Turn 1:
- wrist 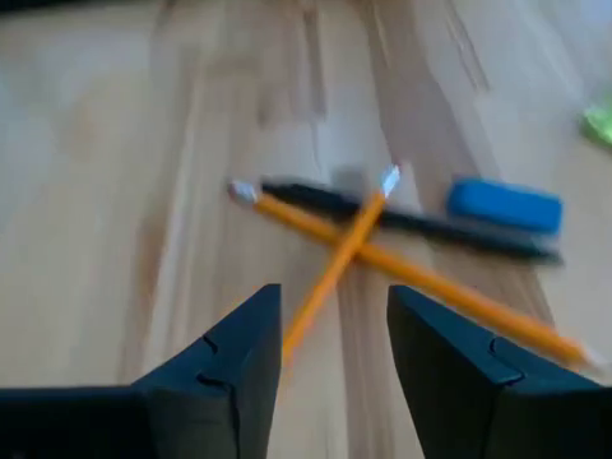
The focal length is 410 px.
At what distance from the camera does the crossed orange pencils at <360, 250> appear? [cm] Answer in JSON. {"value_cm": 19.5}
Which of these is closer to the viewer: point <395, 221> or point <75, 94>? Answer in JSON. {"value": "point <395, 221>"}
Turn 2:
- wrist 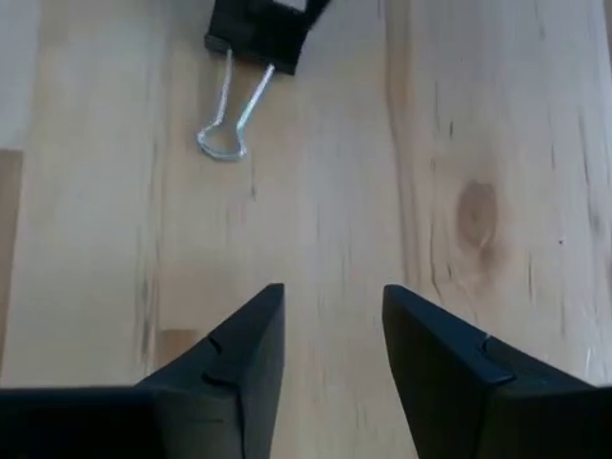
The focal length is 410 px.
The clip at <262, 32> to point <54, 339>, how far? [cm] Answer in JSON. {"value_cm": 11.8}
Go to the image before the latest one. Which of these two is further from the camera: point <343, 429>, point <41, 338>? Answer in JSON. {"value": "point <41, 338>"}
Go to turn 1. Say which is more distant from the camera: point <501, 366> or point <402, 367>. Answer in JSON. {"value": "point <402, 367>"}
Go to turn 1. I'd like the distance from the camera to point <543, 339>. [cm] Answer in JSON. {"value_cm": 16.4}
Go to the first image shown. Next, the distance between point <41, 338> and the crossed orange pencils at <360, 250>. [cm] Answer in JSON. {"value_cm": 15.6}
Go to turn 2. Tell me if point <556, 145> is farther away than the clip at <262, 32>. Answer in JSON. {"value": true}
